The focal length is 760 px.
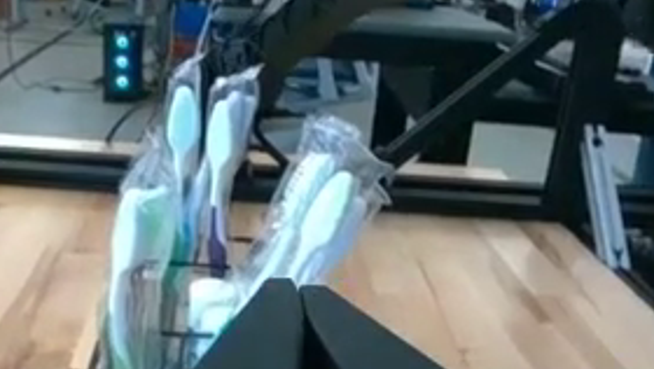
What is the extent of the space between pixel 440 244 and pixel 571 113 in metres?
0.218

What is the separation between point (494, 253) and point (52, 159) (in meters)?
0.503

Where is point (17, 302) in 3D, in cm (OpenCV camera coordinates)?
(-24.3, 9.3, 56.9)

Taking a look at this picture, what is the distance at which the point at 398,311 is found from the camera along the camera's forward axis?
0.651 m

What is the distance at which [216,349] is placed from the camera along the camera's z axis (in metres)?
0.082

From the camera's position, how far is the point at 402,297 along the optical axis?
677 millimetres

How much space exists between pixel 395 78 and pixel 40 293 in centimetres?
107.0

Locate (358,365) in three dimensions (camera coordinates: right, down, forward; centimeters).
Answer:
(0.3, 1.9, 8.0)

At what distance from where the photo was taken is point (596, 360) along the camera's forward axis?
24.33 inches

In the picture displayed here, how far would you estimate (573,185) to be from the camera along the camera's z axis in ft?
2.952

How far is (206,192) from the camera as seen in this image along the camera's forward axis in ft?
1.280

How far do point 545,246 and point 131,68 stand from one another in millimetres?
3385

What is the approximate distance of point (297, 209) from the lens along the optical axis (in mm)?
322

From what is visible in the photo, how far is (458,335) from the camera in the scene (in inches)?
24.69

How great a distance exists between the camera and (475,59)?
137.9cm

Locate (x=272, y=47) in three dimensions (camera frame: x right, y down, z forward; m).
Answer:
(-0.046, -0.110, 0.611)
